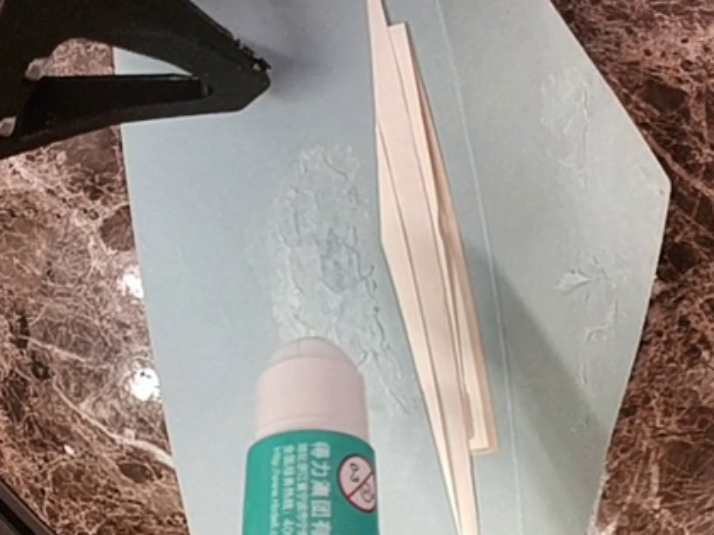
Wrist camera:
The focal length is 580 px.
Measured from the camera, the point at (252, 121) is 17 cm away.
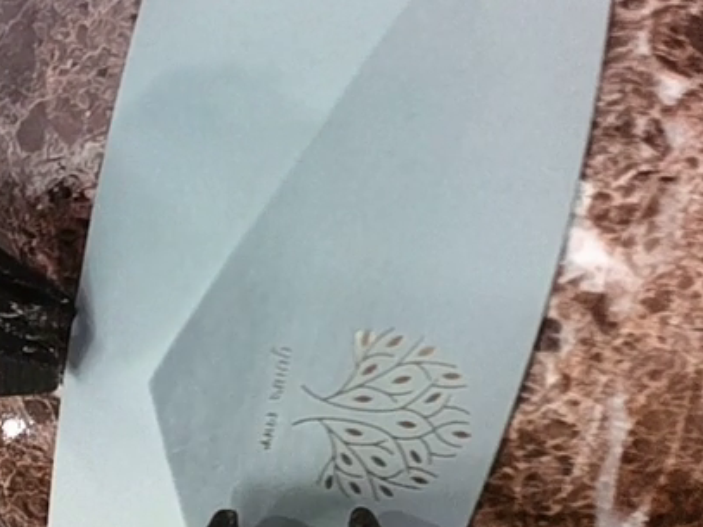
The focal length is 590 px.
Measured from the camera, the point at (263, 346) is 12 cm away.
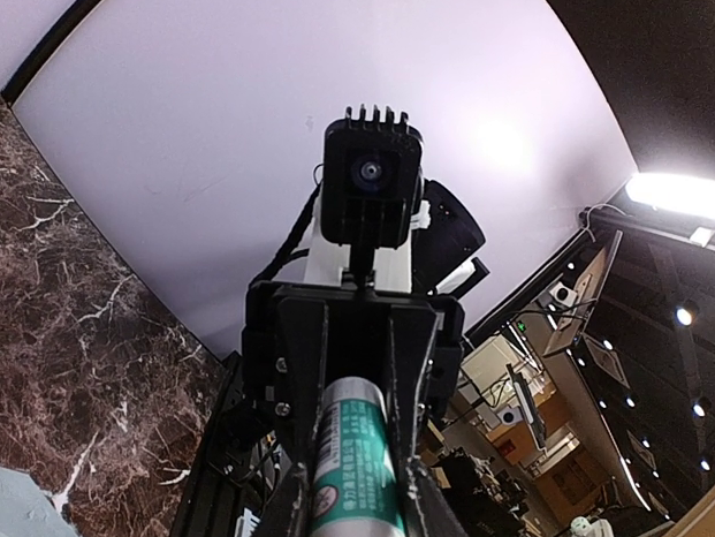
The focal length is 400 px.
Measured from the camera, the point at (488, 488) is 300 cm away.
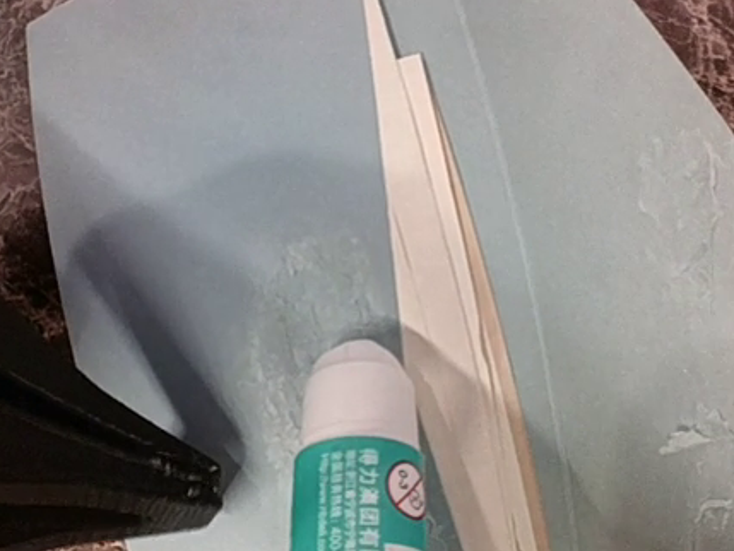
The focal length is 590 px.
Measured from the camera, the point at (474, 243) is 11 cm away.
